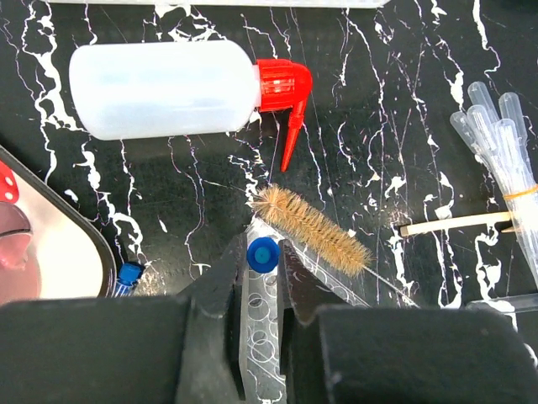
the blue-capped test tube depth (centimetres) = 13
the tube rack range from camera (centimetres) = 24
